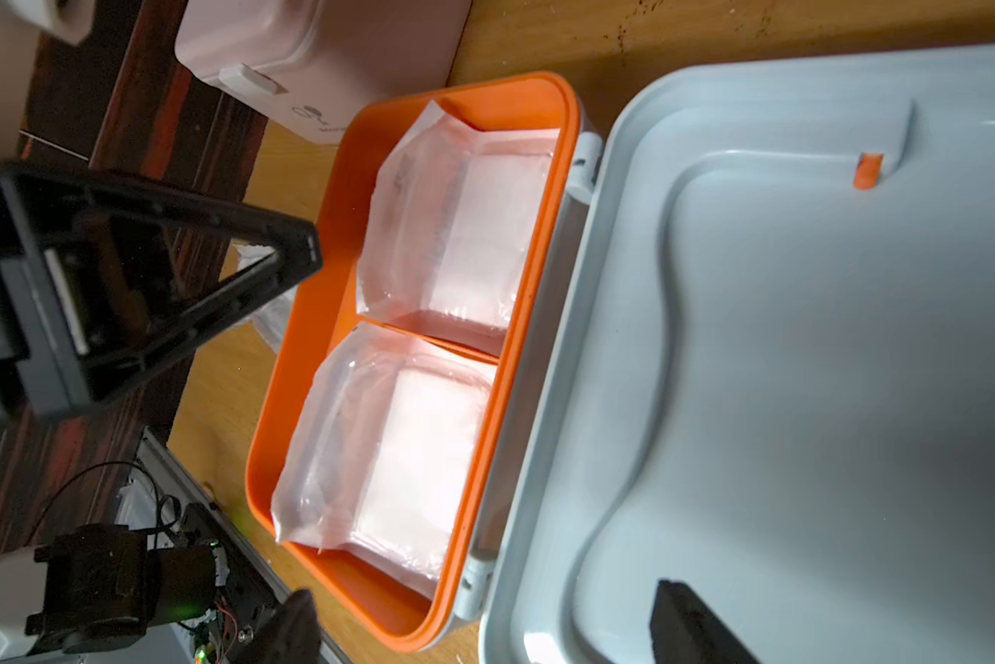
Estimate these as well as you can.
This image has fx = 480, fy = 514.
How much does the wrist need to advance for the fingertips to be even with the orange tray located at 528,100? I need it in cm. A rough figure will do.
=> 16 centimetres
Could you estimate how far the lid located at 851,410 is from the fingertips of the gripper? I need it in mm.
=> 123 millimetres
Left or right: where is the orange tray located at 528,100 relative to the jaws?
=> right
